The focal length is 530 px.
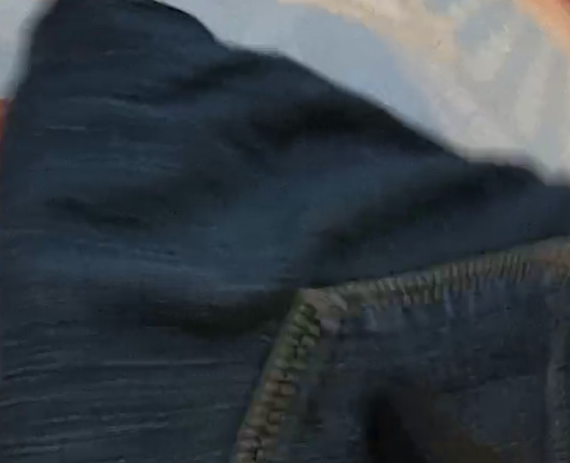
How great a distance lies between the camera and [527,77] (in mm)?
474

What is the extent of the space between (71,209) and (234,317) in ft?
0.164

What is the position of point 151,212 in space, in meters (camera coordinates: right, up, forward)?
(-0.035, 0.005, 0.135)

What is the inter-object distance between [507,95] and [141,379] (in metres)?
0.397

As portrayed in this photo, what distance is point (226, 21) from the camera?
0.259 metres

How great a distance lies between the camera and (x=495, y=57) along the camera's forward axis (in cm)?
46.1

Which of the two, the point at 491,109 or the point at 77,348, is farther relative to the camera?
the point at 491,109

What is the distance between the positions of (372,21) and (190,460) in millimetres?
339

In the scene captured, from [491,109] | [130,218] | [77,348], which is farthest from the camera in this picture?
[491,109]

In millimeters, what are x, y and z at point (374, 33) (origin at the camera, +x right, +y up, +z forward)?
(65, 136, 344)

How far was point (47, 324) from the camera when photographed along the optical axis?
10.8 cm

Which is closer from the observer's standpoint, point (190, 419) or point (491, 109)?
point (190, 419)

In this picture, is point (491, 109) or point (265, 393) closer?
point (265, 393)

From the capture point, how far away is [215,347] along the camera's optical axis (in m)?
0.119

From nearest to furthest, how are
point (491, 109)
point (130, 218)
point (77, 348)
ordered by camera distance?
point (77, 348)
point (130, 218)
point (491, 109)

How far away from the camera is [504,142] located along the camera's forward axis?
335mm

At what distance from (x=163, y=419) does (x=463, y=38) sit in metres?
0.451

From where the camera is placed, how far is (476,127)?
32.7 centimetres

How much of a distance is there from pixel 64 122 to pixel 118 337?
66 mm

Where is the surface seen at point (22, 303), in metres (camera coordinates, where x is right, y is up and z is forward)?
(-0.060, -0.017, 0.109)

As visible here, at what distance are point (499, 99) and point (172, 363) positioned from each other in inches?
14.33

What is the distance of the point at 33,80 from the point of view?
15.1 centimetres

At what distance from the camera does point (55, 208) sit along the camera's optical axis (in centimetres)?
12.4
